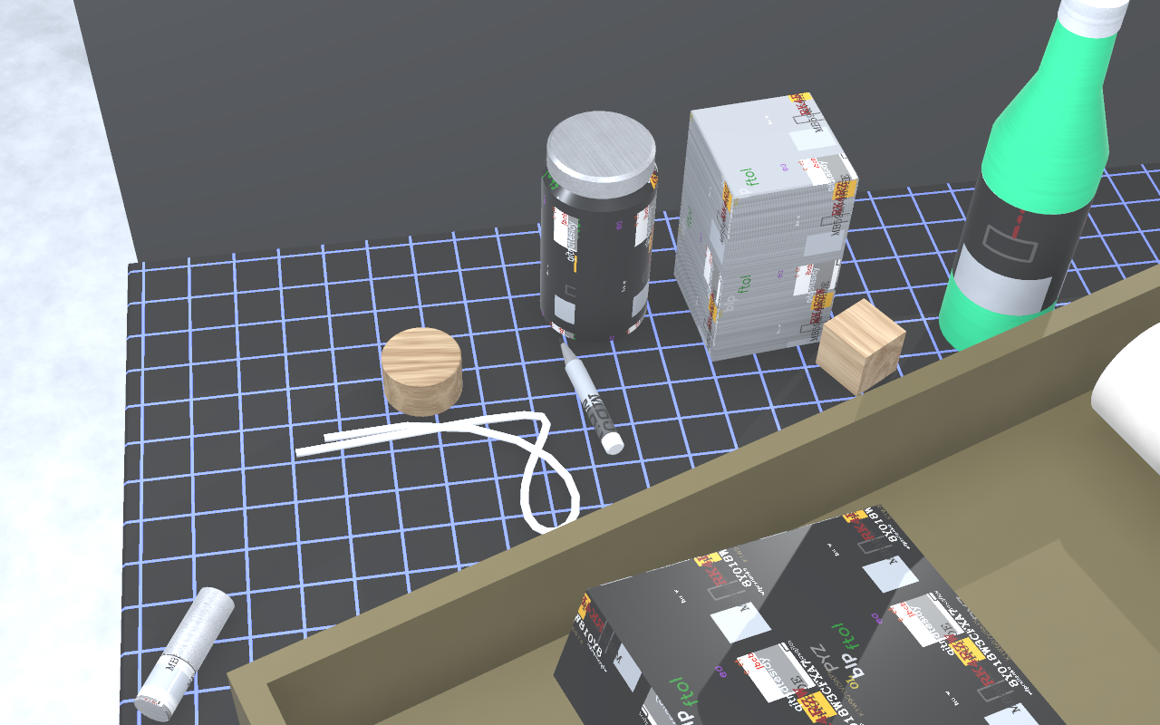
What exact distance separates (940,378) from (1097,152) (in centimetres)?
13.9

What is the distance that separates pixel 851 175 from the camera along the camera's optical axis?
2.693 feet

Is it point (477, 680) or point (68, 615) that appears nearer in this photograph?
point (477, 680)

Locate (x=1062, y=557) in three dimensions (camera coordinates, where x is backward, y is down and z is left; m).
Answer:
(-0.813, 0.099, -0.245)

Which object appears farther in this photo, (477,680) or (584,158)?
(584,158)

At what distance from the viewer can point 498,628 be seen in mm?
737

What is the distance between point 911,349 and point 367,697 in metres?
0.377

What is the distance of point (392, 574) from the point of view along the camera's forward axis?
79.8 cm

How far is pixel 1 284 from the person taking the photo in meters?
1.920

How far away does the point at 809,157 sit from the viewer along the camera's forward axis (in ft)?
2.721

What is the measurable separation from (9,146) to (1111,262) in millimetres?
1562

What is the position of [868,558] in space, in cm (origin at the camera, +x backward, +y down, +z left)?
(-73.1, 9.0, -13.2)

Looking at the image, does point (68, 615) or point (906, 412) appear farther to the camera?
point (68, 615)

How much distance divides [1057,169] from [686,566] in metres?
0.286

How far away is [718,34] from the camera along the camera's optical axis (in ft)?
3.303

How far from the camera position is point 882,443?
80.6 centimetres

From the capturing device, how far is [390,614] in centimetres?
69.4

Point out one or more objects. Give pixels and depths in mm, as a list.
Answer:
- cube (860,347): 867 mm
